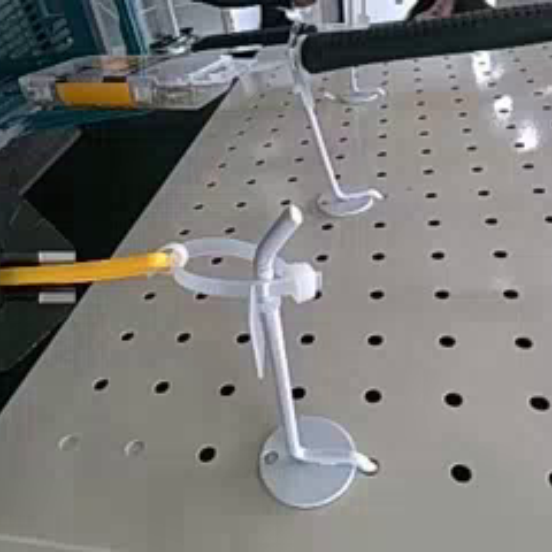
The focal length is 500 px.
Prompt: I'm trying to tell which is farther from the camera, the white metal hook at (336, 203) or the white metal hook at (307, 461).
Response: white metal hook at (336, 203)

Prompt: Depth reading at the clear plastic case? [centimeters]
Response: 24.8

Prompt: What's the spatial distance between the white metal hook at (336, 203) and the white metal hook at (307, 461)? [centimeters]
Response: 16.9

